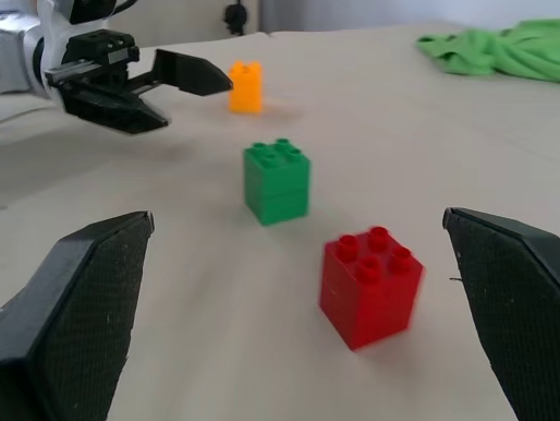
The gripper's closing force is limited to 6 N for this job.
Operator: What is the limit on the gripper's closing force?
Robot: 6 N
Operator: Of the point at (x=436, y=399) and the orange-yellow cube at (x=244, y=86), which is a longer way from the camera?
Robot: orange-yellow cube at (x=244, y=86)
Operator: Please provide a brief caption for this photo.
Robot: Toy blocks between robot grippers on a table
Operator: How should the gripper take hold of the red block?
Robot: Grasp it gently by opposite flat sides.
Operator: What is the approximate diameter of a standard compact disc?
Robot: Approximately 12 centimetres
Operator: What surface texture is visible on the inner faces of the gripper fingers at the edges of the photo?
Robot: The inner faces bear a fine, grid-like texture.
